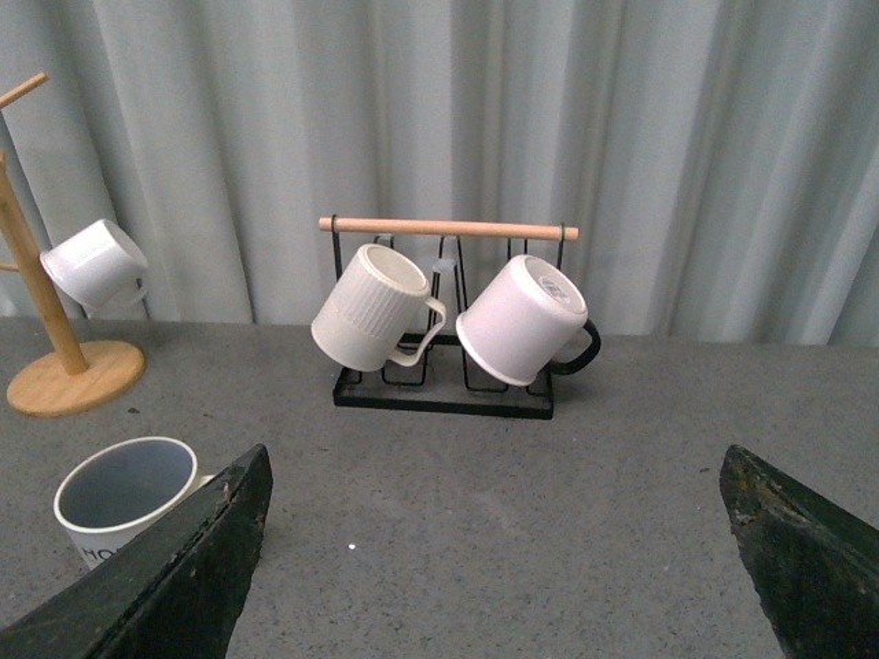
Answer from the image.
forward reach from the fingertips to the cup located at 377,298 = 14.1 inches
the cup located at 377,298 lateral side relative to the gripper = Left
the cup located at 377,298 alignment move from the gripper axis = Left by 2.6 inches, then down by 5.7 inches
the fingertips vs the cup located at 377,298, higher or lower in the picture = Lower
